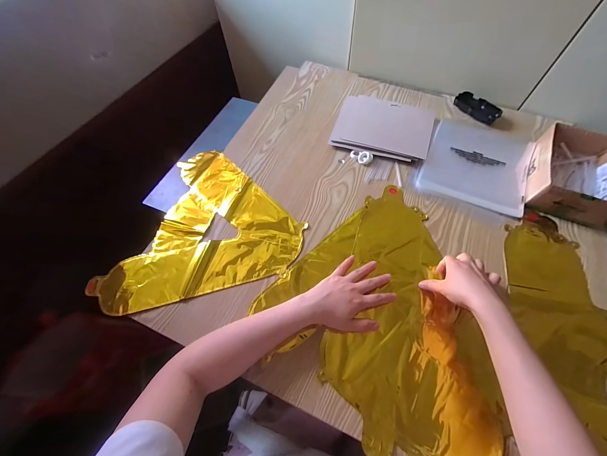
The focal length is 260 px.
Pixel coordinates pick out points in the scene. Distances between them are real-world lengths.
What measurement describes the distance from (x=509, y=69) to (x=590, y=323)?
22.09 inches

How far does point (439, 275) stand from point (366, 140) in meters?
0.342

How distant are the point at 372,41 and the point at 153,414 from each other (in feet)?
2.863

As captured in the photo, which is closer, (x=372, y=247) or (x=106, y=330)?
(x=372, y=247)

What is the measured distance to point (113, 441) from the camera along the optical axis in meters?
0.263

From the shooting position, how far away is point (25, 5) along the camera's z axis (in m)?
0.514

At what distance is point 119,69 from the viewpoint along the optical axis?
0.822m

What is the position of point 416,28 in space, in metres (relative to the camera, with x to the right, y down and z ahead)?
(0.268, -0.471, 0.618)

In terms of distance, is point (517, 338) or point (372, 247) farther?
point (372, 247)

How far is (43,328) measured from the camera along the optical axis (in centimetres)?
79.8

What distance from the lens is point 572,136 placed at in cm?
52.8

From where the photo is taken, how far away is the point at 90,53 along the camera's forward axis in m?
0.707

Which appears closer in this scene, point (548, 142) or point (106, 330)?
point (548, 142)

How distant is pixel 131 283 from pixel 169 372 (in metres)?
0.212

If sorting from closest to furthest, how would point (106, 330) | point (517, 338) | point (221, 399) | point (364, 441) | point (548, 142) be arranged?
point (517, 338)
point (364, 441)
point (548, 142)
point (221, 399)
point (106, 330)

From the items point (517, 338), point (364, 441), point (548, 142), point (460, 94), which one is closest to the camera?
point (517, 338)

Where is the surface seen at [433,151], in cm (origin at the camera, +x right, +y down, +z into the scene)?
(29.8, -17.6, 60.2)

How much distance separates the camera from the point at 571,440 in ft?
0.837

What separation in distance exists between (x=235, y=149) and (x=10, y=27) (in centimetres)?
44.2

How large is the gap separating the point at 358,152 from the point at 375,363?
438 mm

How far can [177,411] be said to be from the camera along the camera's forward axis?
12.60 inches

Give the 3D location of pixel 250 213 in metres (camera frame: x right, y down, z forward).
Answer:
(-0.110, -0.031, 0.544)

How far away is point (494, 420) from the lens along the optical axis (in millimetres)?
364
